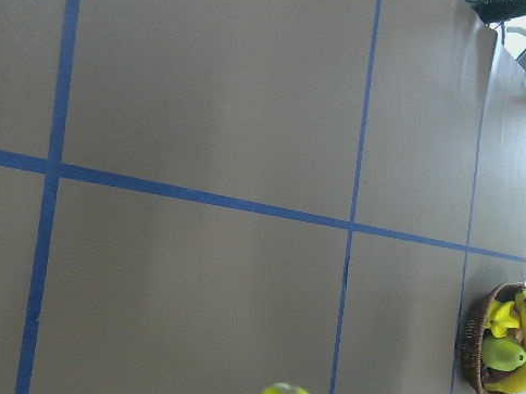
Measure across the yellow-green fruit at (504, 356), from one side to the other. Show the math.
Real size ≈ 5.9 cm
Edge pixels: (504, 338), (504, 370)
Size in pixels = 370 - 338 = 32 px
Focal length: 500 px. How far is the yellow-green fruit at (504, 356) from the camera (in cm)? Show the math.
Distance from the camera = focal length · real size / size in pixels = 500 · 5.9 / 32 = 92.2 cm
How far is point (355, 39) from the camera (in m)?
0.600
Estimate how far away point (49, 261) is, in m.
0.349
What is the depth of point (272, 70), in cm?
49.9
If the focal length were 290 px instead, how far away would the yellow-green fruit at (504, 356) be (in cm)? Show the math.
Distance from the camera = focal length · real size / size in pixels = 290 · 5.9 / 32 = 53.5 cm
